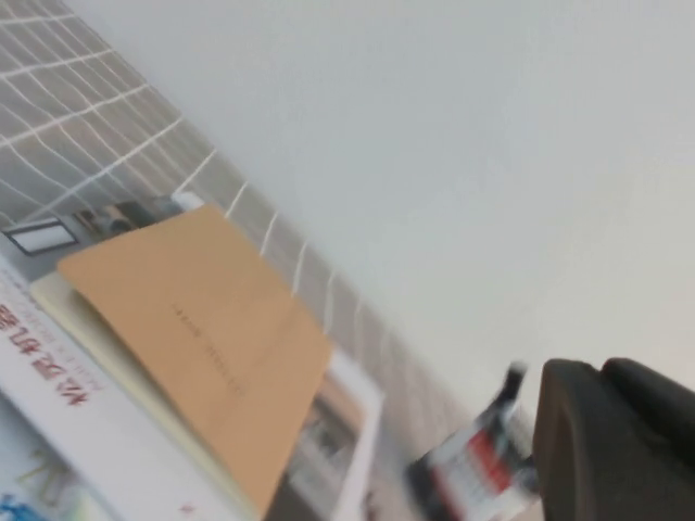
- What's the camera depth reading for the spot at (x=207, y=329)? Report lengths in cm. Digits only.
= 35.2
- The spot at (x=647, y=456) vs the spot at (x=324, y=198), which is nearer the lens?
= spot at (x=647, y=456)
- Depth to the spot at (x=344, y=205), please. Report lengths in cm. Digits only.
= 78.5
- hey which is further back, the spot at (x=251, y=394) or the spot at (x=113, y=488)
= spot at (x=251, y=394)
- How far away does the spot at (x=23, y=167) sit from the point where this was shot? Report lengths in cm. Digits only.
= 42.4
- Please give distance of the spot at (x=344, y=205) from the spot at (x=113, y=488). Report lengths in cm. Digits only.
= 56.6
